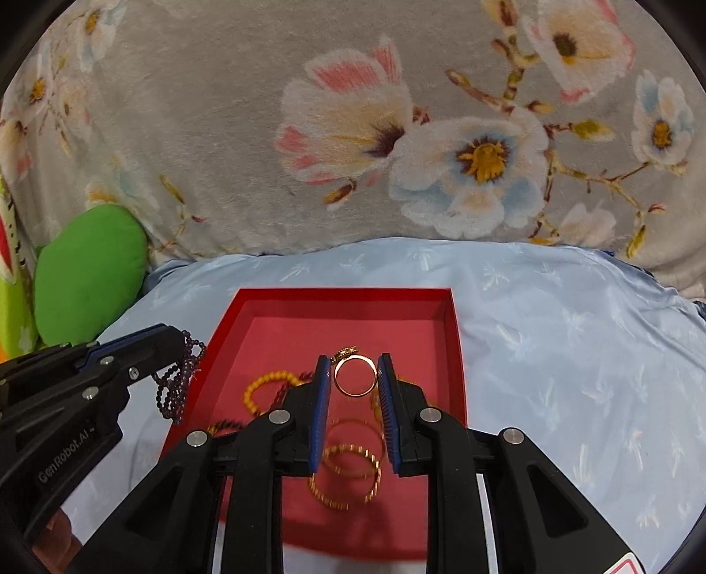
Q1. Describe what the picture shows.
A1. A black gripper holds a gold-coloured ring-shaped piece over a red tray of jewellery on a pale blue sheet, while another gripper at the left holds dark beaded strands.

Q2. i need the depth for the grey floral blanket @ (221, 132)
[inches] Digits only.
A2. 11.2

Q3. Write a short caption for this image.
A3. Grippers handling jewellery over a red tray

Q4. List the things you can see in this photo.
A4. There is a red tray, bangles and other ring-shaped jewellery, dark beaded strands, a green cushion, a floral blanket, a pale blue sheet and black grippers.

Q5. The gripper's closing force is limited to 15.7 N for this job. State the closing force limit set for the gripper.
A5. The closing force limit is 15.7 N.

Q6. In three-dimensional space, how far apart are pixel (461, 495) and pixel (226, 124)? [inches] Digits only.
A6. 15.8

